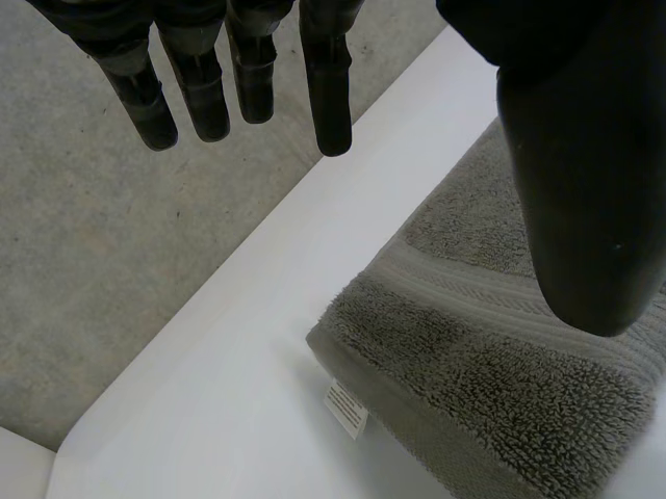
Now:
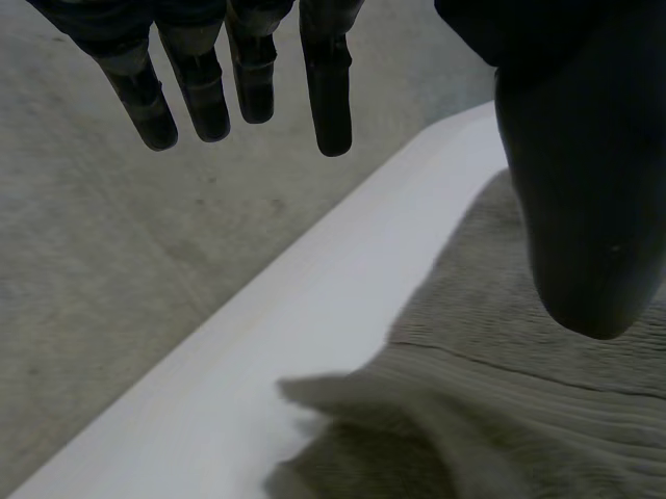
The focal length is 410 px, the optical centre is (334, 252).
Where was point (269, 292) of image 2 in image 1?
[370, 134]
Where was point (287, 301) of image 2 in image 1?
[392, 137]
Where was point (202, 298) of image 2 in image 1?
[305, 149]
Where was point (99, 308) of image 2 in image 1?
[220, 158]
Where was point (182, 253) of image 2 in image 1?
[283, 105]
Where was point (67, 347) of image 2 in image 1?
[200, 194]
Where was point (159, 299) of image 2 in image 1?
[268, 150]
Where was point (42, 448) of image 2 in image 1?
[195, 276]
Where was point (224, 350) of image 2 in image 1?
[337, 185]
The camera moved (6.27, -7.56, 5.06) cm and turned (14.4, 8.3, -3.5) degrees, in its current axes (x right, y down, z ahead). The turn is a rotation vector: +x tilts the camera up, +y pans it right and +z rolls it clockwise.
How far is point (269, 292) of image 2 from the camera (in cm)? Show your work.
In image 1: (370, 134)
Lens distortion: small
Corrected for the turn = (370, 134) rotated by (-14.4, -8.3, 3.5) degrees = (314, 241)
Parallax in y = 241 - 292 = -51 px
Pixels from centre = 241 - 252 = -11 px
Depth = (focal length · move down - pixels from centre · move ahead) / parallax = (410 · (-7.56) - (-11) · 5.06) / (-51) = (-3099.6 - (-55.66)) / (-51) = -3043.94 / (-51) = 59.7 cm
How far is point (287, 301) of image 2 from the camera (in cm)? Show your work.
In image 1: (392, 137)
Lens distortion: small
Corrected for the turn = (392, 137) rotated by (-14.4, -8.3, 3.5) degrees = (334, 245)
Parallax in y = 245 - 301 = -56 px
Pixels from centre = 245 - 252 = -7 px
Depth = (focal length · move down - pixels from centre · move ahead) / parallax = (410 · (-7.56) - (-7) · 5.06) / (-56) = (-3099.6 - (-35.42)) / (-56) = -3064.18 / (-56) = 54.7 cm
